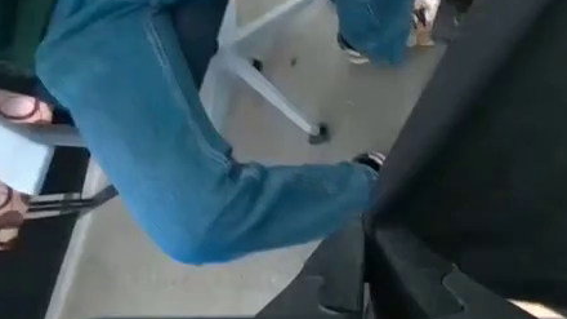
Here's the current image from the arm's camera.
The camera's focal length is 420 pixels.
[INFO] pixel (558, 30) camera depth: 0.138m.
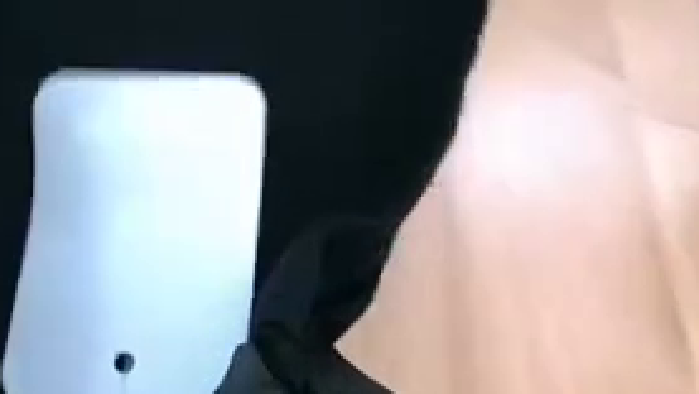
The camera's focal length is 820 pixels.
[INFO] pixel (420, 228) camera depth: 0.178m.
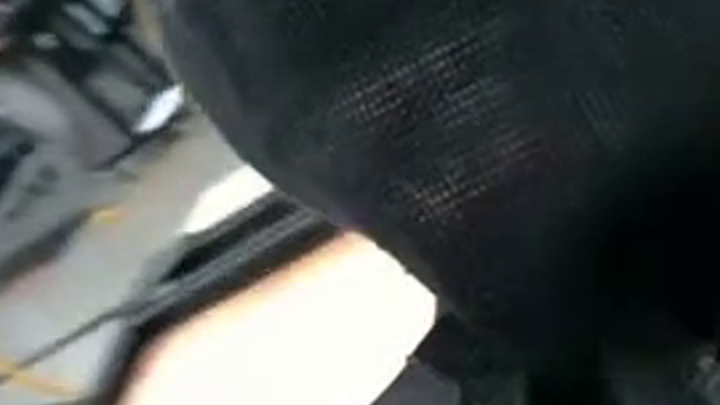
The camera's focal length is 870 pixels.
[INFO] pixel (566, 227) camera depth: 0.080m.
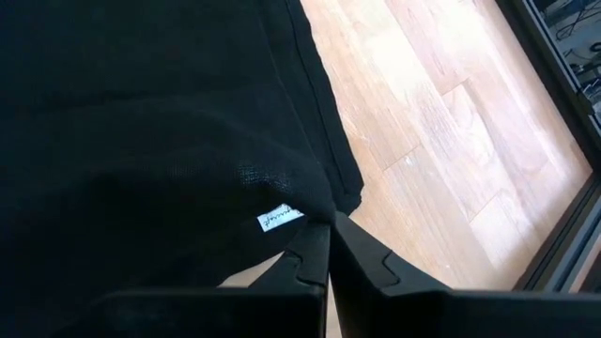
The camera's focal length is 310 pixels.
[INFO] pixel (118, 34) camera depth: 0.159m.
